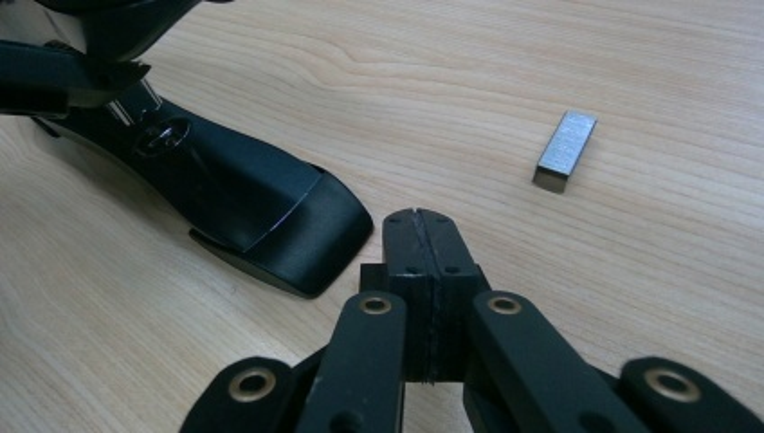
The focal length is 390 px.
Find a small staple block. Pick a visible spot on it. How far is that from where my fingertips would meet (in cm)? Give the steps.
Where the fingertips would meet: at (412, 239), depth ≈ 11.2 cm
Small staple block: at (557, 161), depth ≈ 14.8 cm
Ahead = object depth - fingertip depth = 14.8 - 11.2 = 3.6 cm
Right of the fingertips ≈ 5.8 cm
Down from the fingertips ≈ -2.7 cm
Straight-line distance = √(ahead² + right² + down²) = √(3.6² + 5.8² + (-2.7)²) = 7.3 cm
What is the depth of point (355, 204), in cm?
14.7
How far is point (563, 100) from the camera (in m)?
0.182
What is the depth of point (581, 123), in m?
0.158
